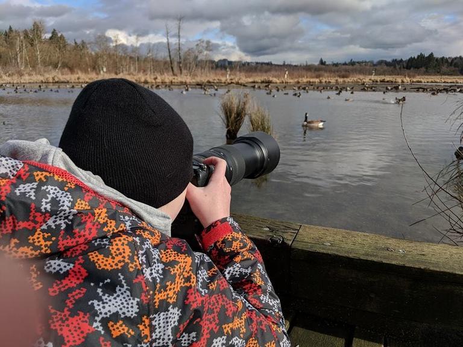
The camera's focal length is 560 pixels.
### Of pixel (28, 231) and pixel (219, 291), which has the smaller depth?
pixel (28, 231)

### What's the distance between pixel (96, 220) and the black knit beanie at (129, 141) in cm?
15.2

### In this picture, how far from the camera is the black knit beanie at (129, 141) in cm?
90.7

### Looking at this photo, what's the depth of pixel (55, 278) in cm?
80.4

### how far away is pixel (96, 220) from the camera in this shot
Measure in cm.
82.3

